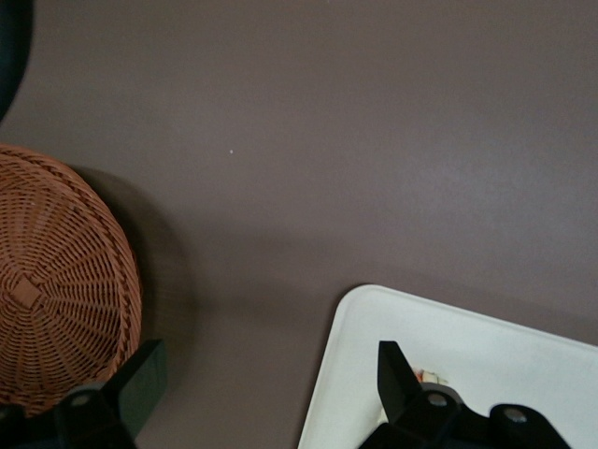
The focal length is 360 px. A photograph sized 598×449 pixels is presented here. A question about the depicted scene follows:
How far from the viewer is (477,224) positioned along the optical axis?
1.072 ft

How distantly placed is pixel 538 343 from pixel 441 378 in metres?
0.091

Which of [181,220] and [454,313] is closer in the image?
[454,313]

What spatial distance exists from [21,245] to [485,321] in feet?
1.513

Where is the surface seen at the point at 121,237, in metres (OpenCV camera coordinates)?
(-0.156, 0.007, 0.313)

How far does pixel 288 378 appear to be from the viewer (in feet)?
1.178

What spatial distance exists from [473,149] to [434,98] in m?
0.057

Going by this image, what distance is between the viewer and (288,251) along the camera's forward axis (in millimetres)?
351

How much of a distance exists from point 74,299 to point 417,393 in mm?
366

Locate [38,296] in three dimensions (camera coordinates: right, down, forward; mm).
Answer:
(-270, 69, 370)

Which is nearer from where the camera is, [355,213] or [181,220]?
[355,213]

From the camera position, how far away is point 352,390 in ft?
1.141

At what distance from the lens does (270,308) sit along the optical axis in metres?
0.357

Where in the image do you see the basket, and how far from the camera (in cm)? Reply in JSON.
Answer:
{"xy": [56, 289], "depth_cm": 36.4}

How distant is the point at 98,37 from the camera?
0.363 m

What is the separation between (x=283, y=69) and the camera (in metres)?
0.341

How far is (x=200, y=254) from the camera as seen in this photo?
14.27 inches
